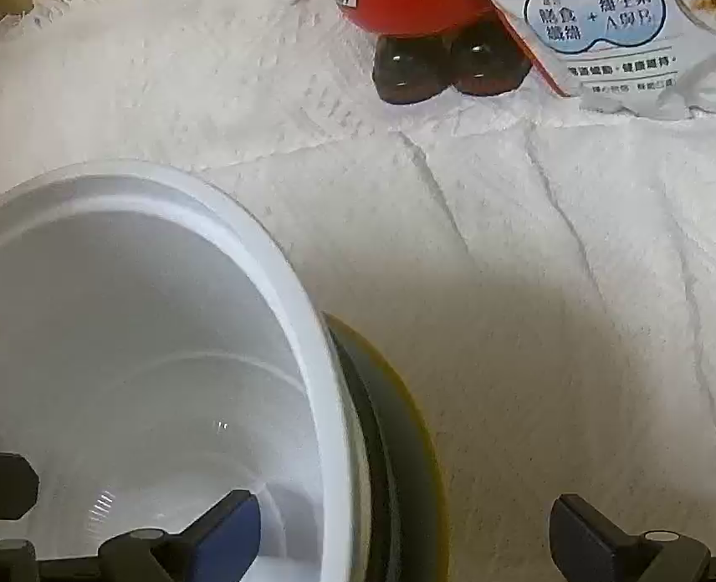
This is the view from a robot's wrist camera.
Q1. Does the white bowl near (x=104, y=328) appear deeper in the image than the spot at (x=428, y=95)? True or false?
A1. False

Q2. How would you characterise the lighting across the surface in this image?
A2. The lighting is uneven, with a soft shadow falling across the right side of the surface.

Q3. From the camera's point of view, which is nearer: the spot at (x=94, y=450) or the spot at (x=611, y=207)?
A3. The spot at (x=94, y=450)

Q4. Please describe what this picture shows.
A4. A white bowl stands beside or on top of other round, dish-like items on a white, paper-like surface, with a red object with dark, glossy rounded parts and a printed package at the top and dark gripper parts along the lower edge.

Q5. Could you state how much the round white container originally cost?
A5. The price of the container cannot be determined from the photo.

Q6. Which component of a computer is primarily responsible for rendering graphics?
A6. The graphics processing unit (GPU)

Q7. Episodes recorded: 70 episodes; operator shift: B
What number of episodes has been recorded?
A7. 70 episodes

